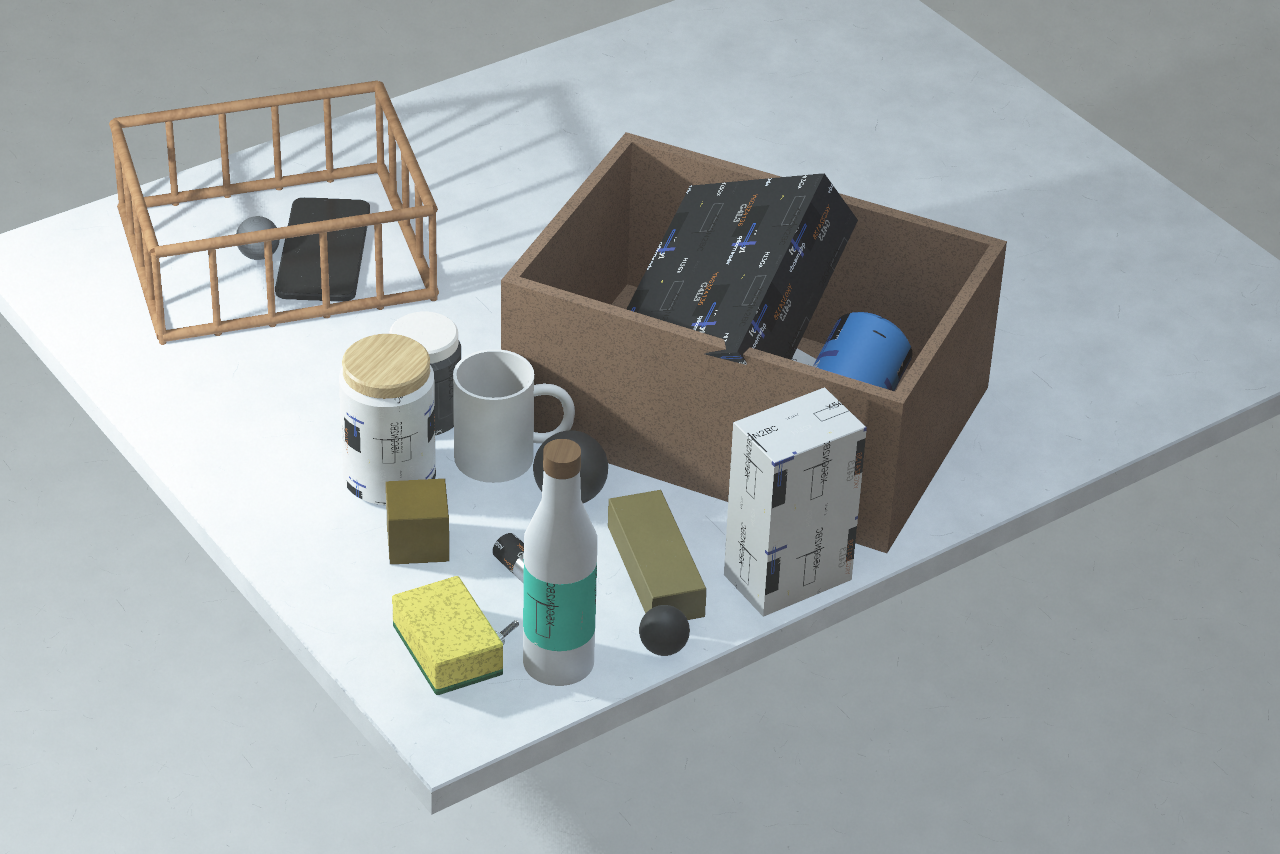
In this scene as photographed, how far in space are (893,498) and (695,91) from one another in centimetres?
74.3

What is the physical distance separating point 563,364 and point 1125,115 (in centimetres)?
198.8

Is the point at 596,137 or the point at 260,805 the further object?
the point at 260,805

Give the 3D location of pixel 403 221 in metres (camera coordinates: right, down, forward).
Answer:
(-0.233, -0.202, 3.050)

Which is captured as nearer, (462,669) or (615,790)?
(462,669)

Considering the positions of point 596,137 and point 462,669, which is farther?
point 596,137

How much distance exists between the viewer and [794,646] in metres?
3.652

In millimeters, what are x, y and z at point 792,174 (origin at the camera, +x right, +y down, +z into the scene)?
(156, -258, 3162)

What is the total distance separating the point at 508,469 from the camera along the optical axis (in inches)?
109.10

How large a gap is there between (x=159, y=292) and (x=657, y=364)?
0.498m

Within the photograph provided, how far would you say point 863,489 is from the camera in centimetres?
268.7

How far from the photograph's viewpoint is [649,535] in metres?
2.677

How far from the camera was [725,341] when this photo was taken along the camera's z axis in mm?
2669

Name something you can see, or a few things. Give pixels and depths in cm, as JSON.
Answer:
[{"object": "block", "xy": [656, 553], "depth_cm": 266.0}, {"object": "box", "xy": [748, 261], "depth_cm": 272.6}]

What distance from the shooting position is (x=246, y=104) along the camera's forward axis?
3037 millimetres

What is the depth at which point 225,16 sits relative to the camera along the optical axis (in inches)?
184.05

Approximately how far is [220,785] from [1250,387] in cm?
125.2

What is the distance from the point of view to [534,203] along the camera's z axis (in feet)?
10.202
